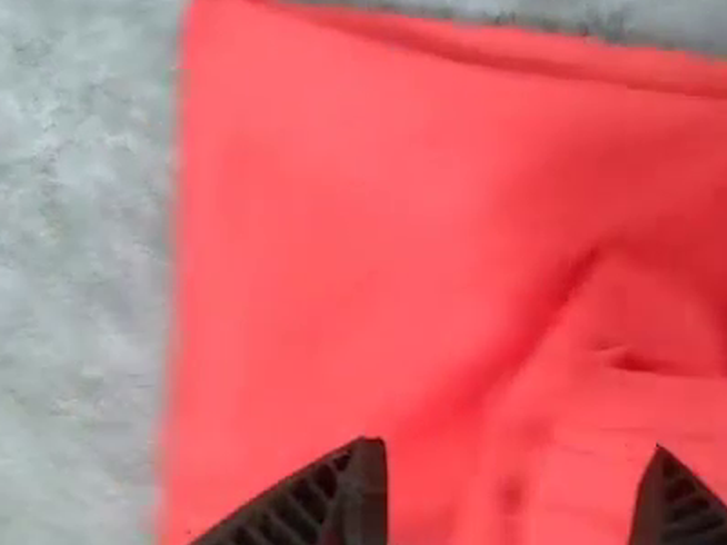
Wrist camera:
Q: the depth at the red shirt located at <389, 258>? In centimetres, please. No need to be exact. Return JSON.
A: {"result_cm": 19}
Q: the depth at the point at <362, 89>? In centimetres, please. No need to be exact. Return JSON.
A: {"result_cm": 18}
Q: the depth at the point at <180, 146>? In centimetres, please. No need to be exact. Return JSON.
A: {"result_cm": 19}
